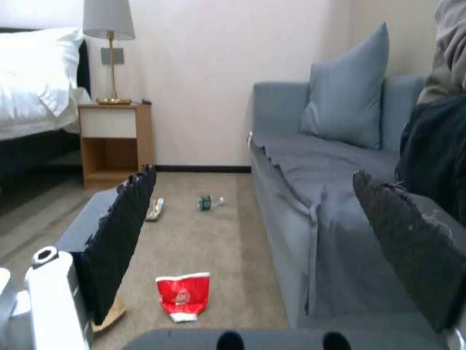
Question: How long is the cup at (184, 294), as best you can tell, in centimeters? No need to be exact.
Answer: 15

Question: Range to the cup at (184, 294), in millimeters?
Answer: 742

